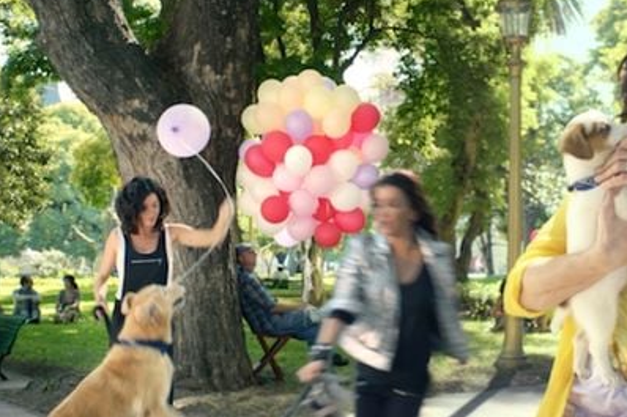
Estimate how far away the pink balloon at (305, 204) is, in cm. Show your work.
Edge pixels: (289, 202), (318, 202)
Real size: about 21.0 cm
Size in the image = 318 - 289 = 29 px
Focal length: about 1000 px
Depth = focal length * real size / size in the image = 1000 * 21.0 / 29 = 724.1 cm
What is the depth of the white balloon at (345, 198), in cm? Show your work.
Edge pixels: (329, 197), (362, 197)
Real size: about 24.1 cm
Size in the image = 362 - 329 = 33 px
Depth = focal length * real size / size in the image = 1000 * 24.1 / 33 = 730.3 cm
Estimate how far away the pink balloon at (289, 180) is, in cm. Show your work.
Edge pixels: (274, 171), (299, 188)
Real size: about 21.8 cm
Size in the image = sqrt((299 - 274)^2 + (188 - 171)^2) = 30 px
Depth = focal length * real size / size in the image = 1000 * 21.8 / 30 = 726.7 cm
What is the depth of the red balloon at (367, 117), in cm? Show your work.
Edge pixels: (365, 102), (365, 132)
Real size: about 22.8 cm
Size in the image = 132 - 102 = 30 px
Depth = focal length * real size / size in the image = 1000 * 22.8 / 30 = 760.0 cm
